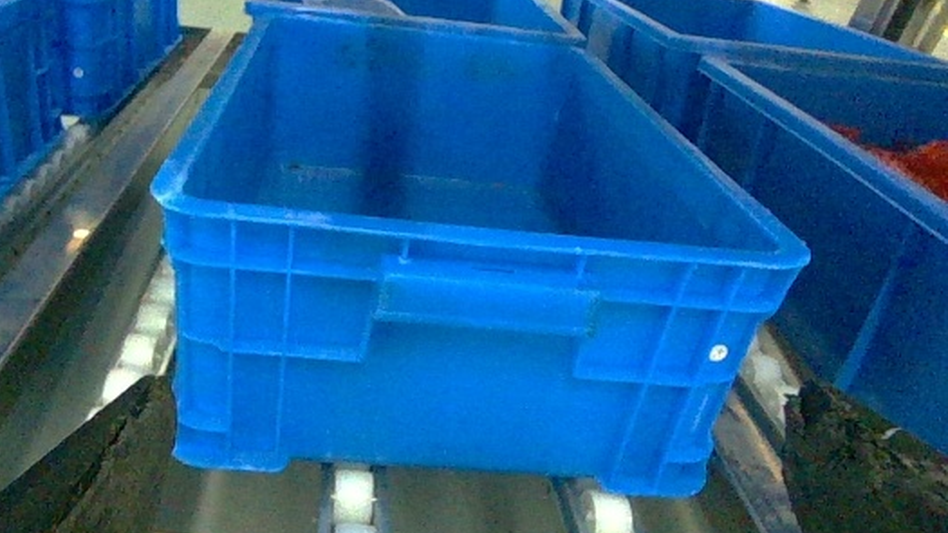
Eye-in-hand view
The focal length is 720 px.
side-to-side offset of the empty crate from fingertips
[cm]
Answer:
Maybe 2.2 cm right.
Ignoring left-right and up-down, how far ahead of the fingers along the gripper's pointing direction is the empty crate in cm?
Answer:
Approx. 19.9 cm.
